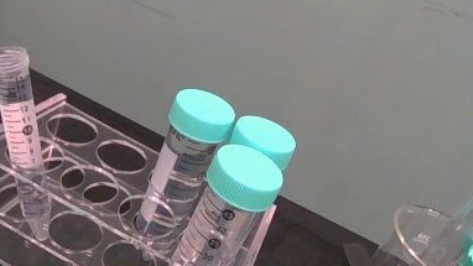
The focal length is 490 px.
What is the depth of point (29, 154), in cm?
25.6
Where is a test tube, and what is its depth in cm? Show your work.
Location: (9, 61)
Edge pixels: (6, 145), (39, 140)
Size in the image = √((39 - 6)² + (145 - 140)²) = 33 px
True size ≈ 1.6 cm
Depth = focal length · true size / size in the image = 490 · 1.6 / 33 = 23.8 cm
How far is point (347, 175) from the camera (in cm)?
79.0
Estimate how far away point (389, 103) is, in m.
0.724
